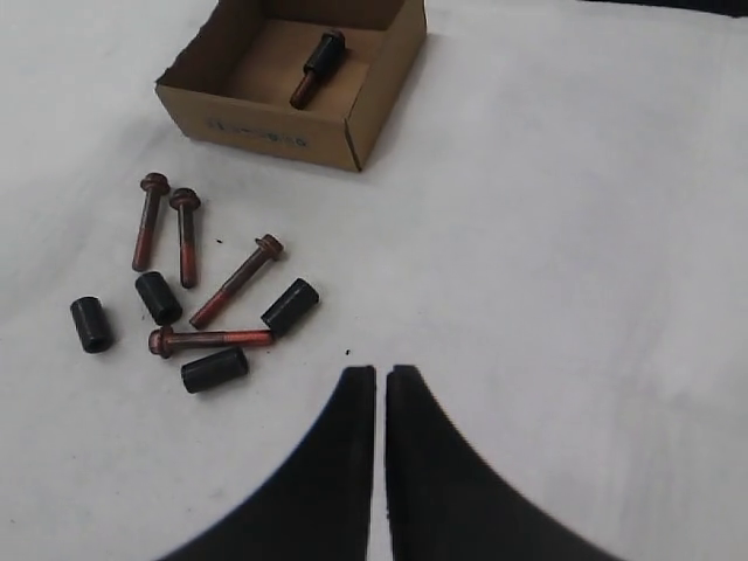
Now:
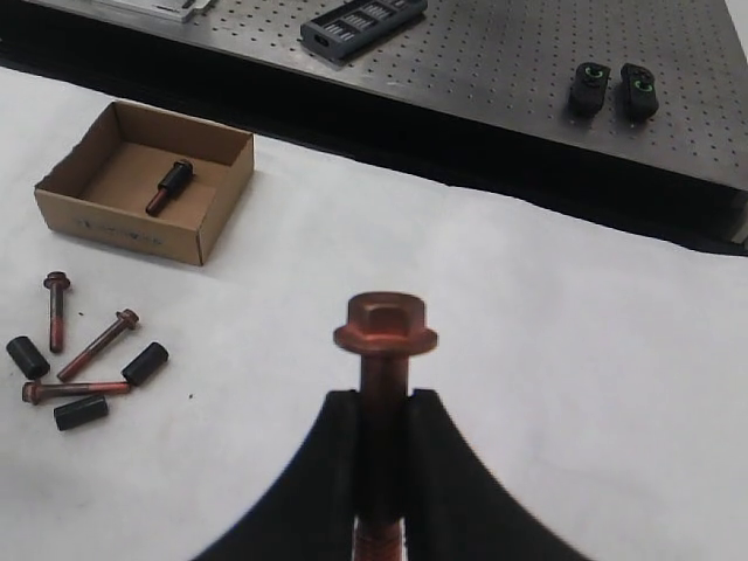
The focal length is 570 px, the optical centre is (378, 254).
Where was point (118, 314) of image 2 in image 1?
[257, 242]
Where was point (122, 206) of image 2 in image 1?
[263, 101]
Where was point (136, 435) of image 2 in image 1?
[280, 403]
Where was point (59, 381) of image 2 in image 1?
[192, 328]
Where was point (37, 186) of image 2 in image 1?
[159, 81]
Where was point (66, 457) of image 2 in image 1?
[199, 427]
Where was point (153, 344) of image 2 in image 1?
[298, 281]
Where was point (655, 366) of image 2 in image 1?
out of view
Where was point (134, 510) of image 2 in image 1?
hidden
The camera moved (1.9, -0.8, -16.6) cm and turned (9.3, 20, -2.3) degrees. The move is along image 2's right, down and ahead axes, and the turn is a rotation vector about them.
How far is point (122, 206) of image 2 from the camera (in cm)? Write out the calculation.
In image 1: (263, 101)
Lens distortion: small
Without the rotation = (263, 101) rotated by (-9.3, -20, 2.3) degrees = (43, 174)
Parallax in x = 43 - 122 = -79 px
Pixels from centre = 43 - 378 = -335 px
Depth = (focal length * move right - pixels from centre * move ahead) / parallax = (570 * 1.9 - (-335) * (-16.6)) / (-79) = (1083 - 5561) / (-79) = -4478 / (-79) = 56.7 cm
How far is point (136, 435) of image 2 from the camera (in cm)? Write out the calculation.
In image 1: (280, 403)
Lens distortion: small
Without the rotation = (280, 403) rotated by (-9.3, -20, 2.3) degrees = (27, 529)
Parallax in x = 27 - 136 = -109 px
Pixels from centre = 27 - 378 = -351 px
Depth = (focal length * move right - pixels from centre * move ahead) / parallax = (570 * 1.9 - (-351) * (-16.6)) / (-109) = (1083 - 5826.6) / (-109) = -4743.6 / (-109) = 43.5 cm
